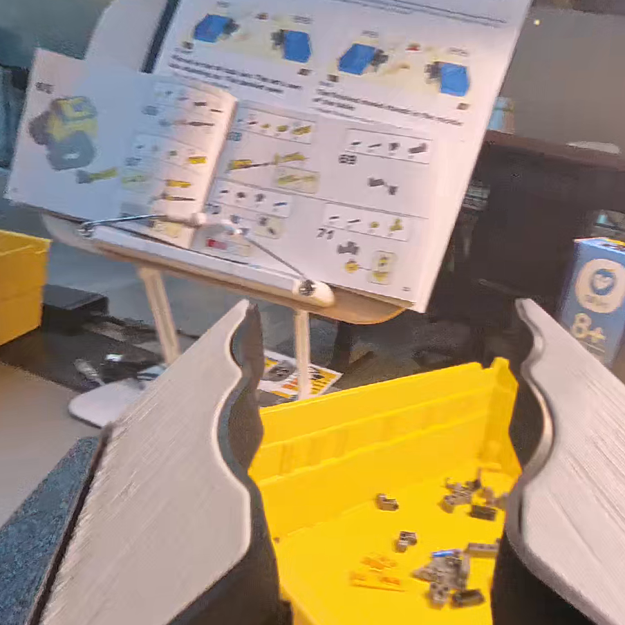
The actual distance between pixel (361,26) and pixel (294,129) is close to 99 mm.
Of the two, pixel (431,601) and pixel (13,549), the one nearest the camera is pixel (13,549).
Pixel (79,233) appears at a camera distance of 483 mm.
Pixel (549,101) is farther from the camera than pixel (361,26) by 2476 mm.
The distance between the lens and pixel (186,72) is 500 mm.
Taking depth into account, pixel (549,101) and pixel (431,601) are 3153 mm apart.
